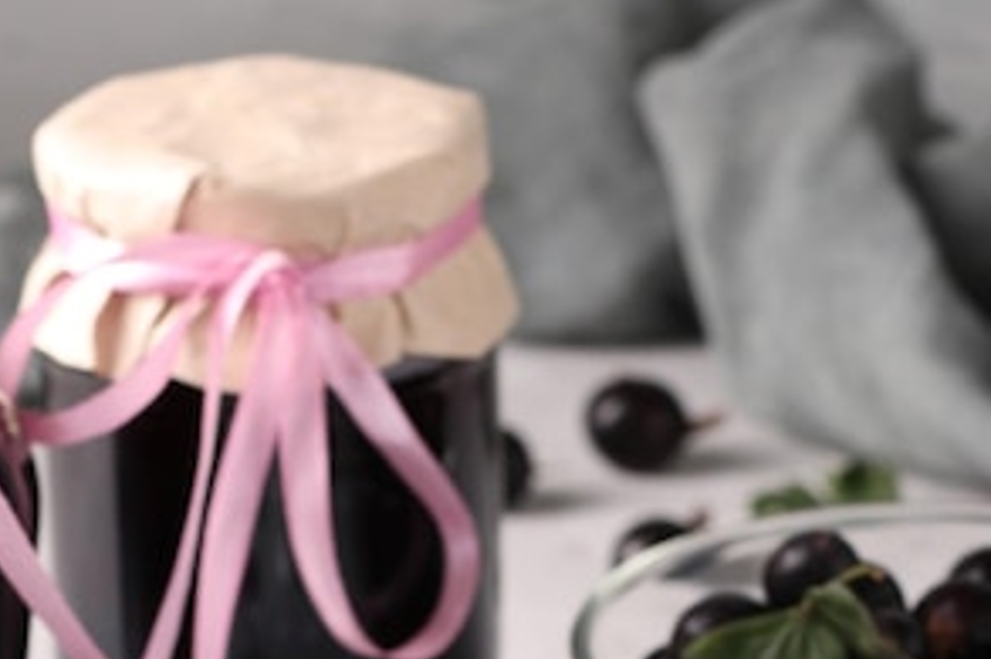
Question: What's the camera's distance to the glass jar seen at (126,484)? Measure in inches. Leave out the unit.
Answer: 32.7

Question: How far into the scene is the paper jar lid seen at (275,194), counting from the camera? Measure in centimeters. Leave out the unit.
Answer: 79.9

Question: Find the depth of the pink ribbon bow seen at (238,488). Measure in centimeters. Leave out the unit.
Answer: 80.7

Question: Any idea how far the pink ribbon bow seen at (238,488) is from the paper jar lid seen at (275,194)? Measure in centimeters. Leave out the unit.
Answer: 4.3

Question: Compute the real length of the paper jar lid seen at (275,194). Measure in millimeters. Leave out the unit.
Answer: 67

